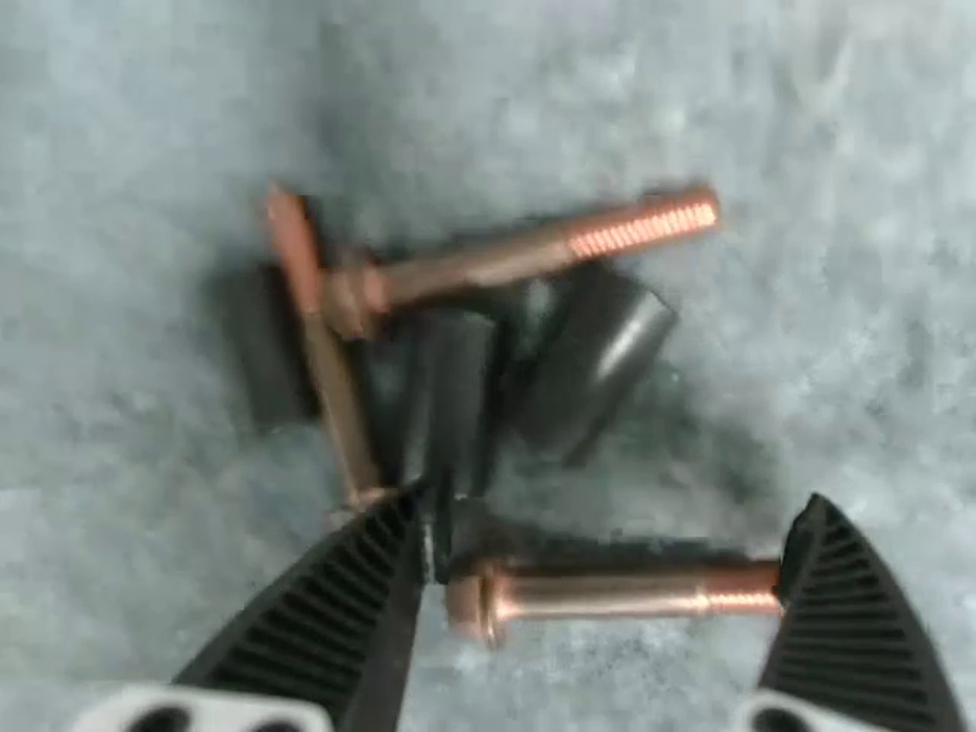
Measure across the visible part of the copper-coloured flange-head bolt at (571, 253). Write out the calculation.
Physical size ≈ 7.5 cm
Edge pixels: (323, 309), (719, 220)
Size in the image = √((719 - 323)² + (309 - 220)²) = 406 px
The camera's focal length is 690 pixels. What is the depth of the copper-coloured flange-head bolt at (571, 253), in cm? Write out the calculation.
Distance = focal length · physical size / size in the image = 690 · 7.5 / 406 = 12.7 cm
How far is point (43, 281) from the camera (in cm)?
15.6
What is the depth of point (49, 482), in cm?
15.8
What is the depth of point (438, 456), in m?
0.126
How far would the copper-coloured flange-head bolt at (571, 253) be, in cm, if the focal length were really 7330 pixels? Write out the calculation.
Distance = focal length · physical size / size in the image = 7330 · 7.5 / 406 = 135.4 cm
